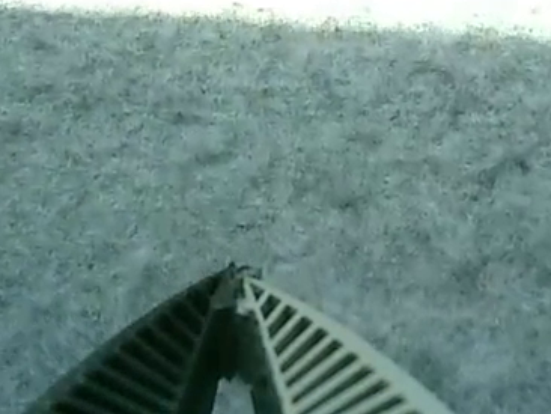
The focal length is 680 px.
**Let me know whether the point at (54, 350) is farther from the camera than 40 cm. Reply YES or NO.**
NO.

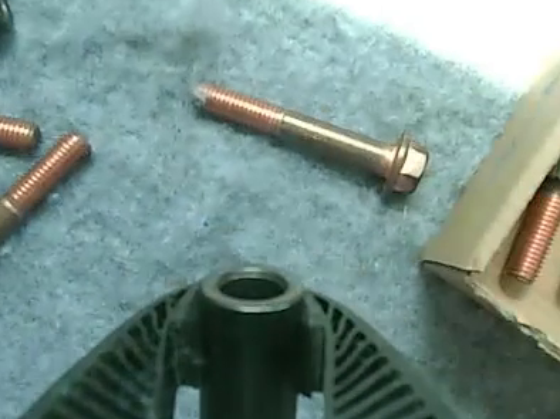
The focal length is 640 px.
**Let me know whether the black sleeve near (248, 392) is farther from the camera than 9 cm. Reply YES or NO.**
YES.

